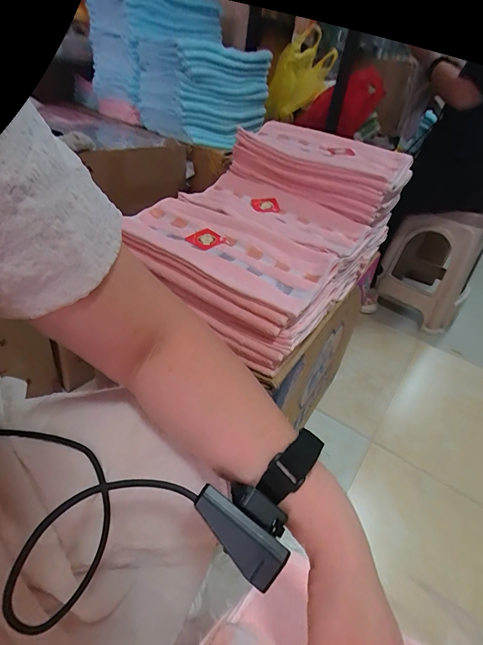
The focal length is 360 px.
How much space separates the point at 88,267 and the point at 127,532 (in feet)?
0.77

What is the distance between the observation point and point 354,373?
1.19 m

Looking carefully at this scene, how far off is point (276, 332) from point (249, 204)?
353 millimetres

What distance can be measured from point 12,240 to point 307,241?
1.529ft

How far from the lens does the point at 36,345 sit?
0.83 meters

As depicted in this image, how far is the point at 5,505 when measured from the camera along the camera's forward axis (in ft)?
0.93

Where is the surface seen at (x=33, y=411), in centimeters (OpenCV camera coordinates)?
(-18.8, 8.0, 32.6)

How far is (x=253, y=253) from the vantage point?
0.56 metres

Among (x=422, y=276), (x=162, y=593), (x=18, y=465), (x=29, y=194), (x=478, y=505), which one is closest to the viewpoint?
(x=29, y=194)

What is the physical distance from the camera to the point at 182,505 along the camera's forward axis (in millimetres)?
301

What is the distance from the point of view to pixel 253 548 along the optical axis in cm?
23.6

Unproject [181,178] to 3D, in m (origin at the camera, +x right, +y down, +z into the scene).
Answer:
(-0.156, -0.373, 0.938)

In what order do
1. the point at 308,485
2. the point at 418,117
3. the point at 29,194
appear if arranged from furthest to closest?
the point at 418,117 → the point at 308,485 → the point at 29,194

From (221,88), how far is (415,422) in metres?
1.05

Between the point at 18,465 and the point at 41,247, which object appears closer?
the point at 41,247

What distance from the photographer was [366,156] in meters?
0.74

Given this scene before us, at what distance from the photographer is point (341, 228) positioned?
0.67 metres

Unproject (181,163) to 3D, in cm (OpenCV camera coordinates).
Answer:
(-15.2, -40.7, 92.6)

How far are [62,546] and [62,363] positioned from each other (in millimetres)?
655

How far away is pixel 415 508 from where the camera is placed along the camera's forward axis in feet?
2.78

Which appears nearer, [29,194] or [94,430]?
[29,194]

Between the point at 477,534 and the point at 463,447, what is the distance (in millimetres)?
257

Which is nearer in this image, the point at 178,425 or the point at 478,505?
the point at 178,425
